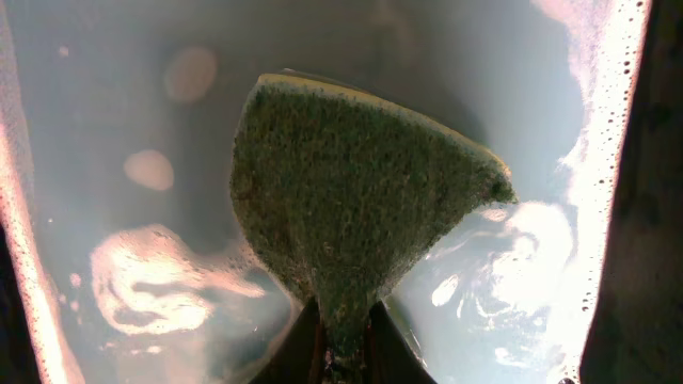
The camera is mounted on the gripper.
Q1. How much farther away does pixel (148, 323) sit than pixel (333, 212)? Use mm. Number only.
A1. 31

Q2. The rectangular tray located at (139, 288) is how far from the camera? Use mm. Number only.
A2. 104

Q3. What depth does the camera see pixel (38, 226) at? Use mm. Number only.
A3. 98

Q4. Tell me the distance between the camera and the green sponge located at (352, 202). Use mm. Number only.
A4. 76

